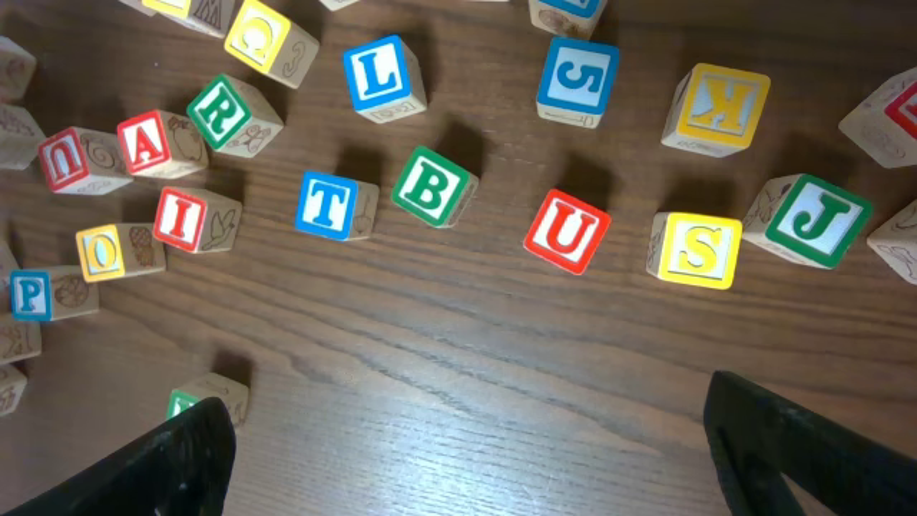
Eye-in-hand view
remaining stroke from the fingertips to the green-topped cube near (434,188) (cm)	14.1
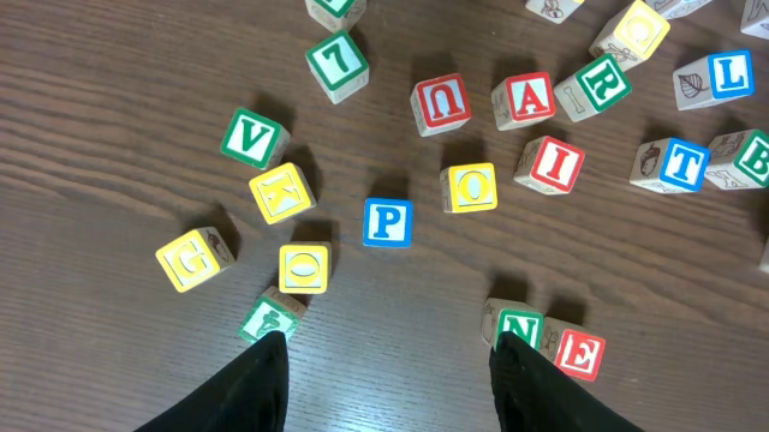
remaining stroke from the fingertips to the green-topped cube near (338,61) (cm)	18.8
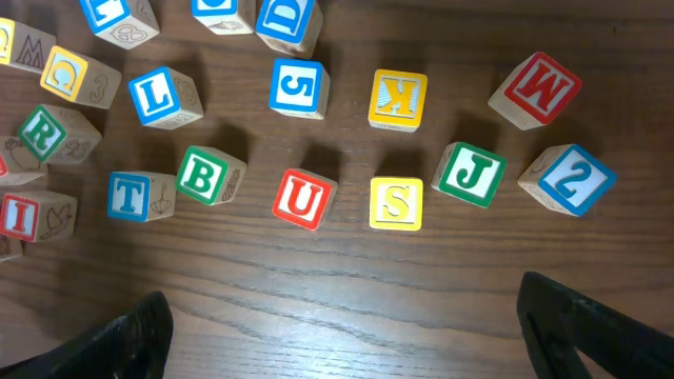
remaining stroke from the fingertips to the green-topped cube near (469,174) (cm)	10.6
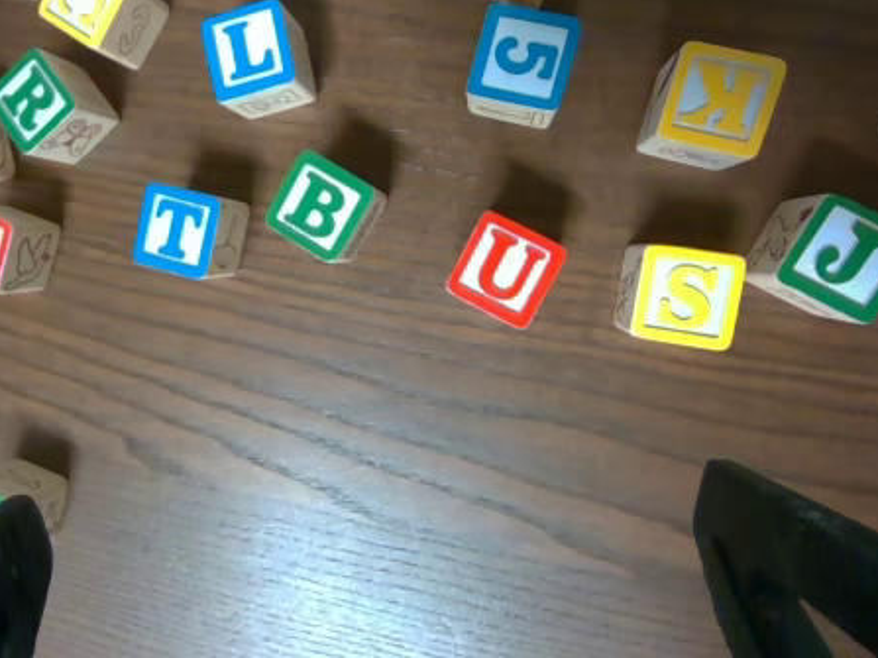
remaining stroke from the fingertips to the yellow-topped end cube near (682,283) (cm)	11.1
